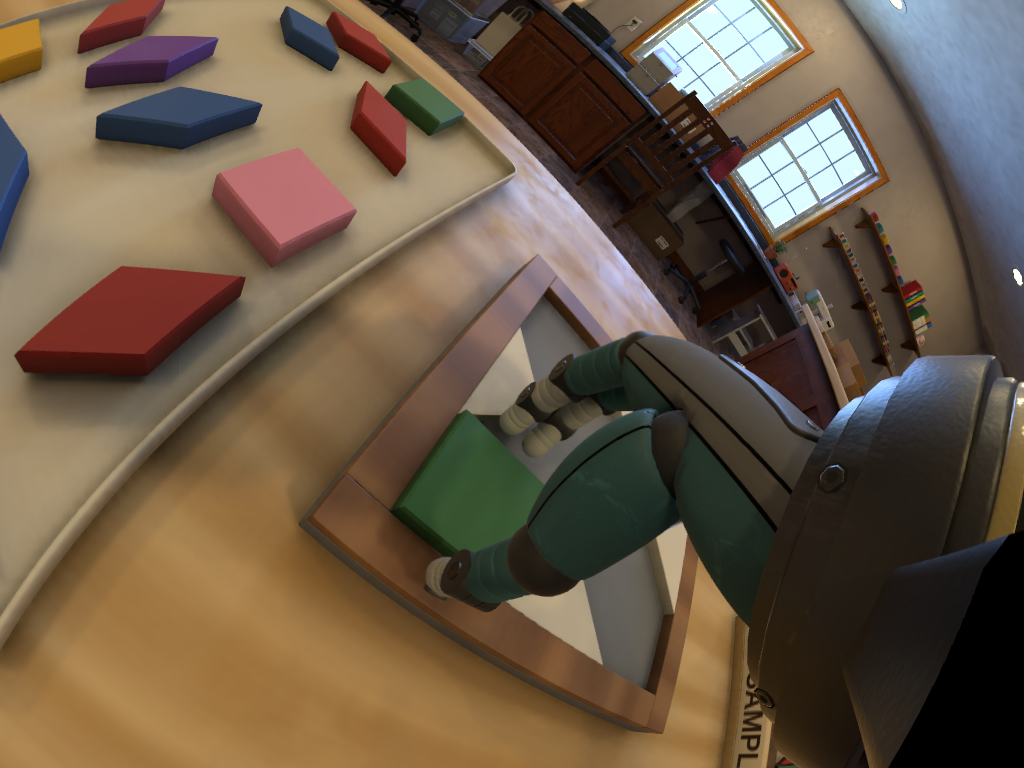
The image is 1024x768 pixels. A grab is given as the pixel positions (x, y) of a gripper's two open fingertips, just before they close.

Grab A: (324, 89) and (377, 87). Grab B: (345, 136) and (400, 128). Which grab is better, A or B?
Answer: B

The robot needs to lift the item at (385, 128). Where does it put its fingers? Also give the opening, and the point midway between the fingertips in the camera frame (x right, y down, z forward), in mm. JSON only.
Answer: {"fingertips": [[335, 121], [410, 144]], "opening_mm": 59, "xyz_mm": [-93, -169, 240]}

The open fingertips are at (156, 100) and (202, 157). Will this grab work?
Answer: Yes

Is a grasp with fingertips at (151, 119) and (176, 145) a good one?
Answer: No

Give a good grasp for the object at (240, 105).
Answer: [[132, 98], [200, 172]]

